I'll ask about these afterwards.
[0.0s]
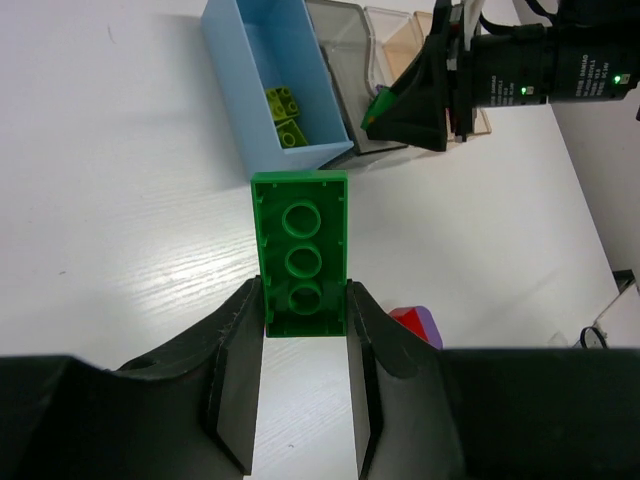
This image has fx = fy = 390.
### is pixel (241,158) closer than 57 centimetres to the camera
yes

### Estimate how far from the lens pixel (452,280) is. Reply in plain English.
49.6 centimetres or so.

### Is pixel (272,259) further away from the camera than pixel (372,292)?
no

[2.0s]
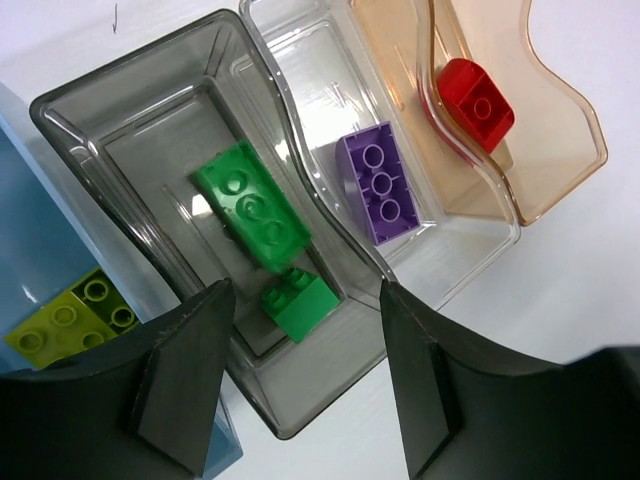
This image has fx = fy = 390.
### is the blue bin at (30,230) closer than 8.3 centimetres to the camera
no

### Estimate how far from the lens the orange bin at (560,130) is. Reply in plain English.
About 24.0 centimetres from the camera.

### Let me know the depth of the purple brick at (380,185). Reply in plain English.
Its depth is about 22.5 centimetres.

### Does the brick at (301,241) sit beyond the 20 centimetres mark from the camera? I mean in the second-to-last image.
no

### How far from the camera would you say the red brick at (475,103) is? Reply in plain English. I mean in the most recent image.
About 24.0 centimetres.

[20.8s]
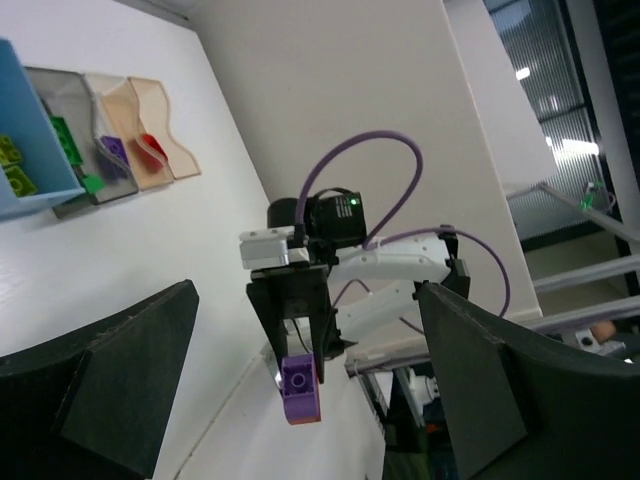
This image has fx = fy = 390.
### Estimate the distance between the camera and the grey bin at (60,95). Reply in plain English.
That's 50.3 centimetres.

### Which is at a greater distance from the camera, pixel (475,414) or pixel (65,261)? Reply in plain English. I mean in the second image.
Pixel (65,261), it's more distant.

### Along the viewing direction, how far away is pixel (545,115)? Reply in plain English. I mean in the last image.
Pixel (545,115) sits about 344.9 centimetres away.

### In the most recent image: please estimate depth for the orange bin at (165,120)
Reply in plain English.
It's 64.8 centimetres away.

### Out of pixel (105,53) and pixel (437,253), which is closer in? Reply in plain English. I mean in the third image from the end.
Looks like pixel (105,53).

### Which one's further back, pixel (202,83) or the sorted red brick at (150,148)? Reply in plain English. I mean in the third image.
Looks like pixel (202,83).

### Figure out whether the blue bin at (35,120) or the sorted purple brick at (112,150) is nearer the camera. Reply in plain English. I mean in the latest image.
The blue bin sits closer.

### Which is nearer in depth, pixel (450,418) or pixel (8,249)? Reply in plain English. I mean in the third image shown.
Closer: pixel (450,418)

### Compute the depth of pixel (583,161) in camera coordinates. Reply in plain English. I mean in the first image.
Looks like 79.1 centimetres.

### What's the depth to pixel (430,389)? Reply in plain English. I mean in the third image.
168.7 centimetres, roughly.

